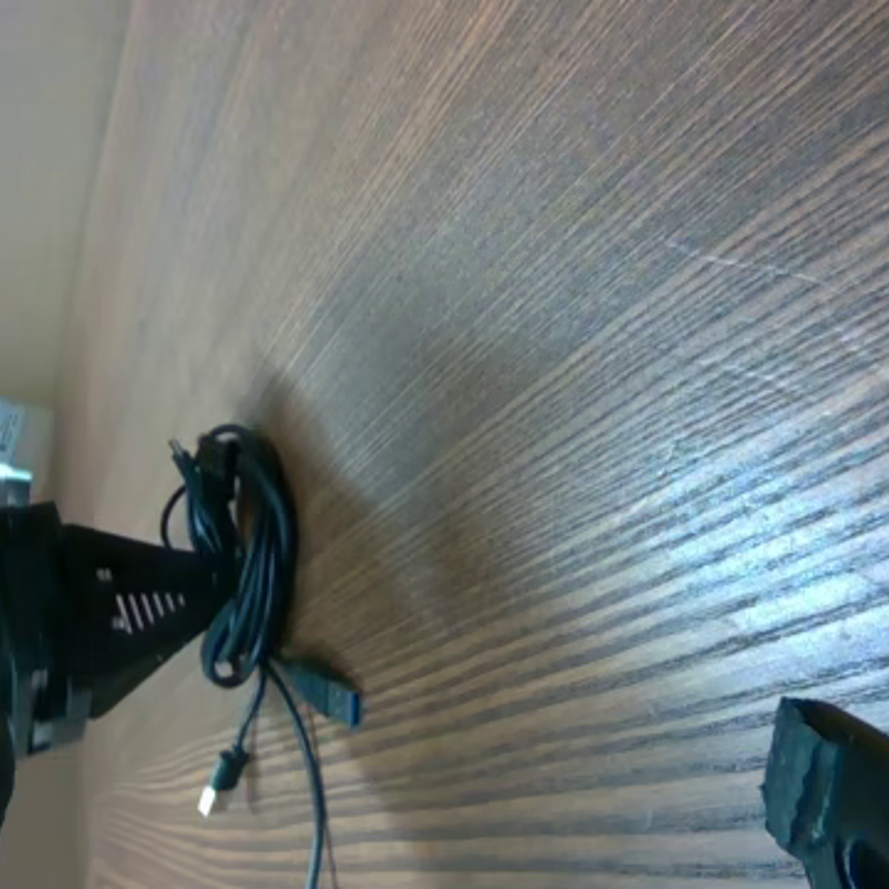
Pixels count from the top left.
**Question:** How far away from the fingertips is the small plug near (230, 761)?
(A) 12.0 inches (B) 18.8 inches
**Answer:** A

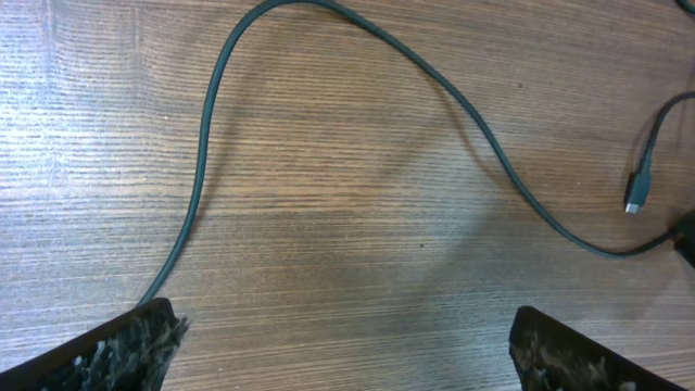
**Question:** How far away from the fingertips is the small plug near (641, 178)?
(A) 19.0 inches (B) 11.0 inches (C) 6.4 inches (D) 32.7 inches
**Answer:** B

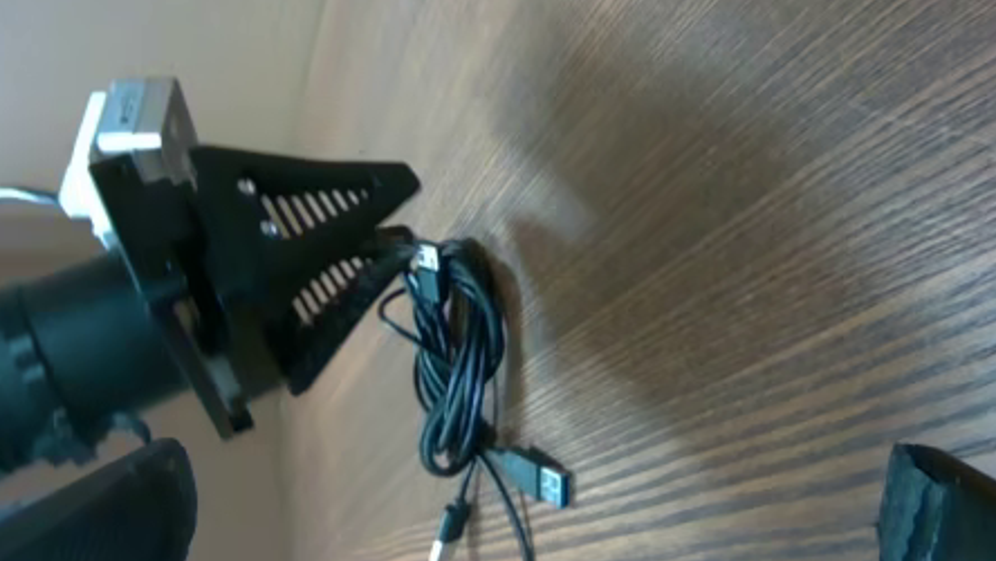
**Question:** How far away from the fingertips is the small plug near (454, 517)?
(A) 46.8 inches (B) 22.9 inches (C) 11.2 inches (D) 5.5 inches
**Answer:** C

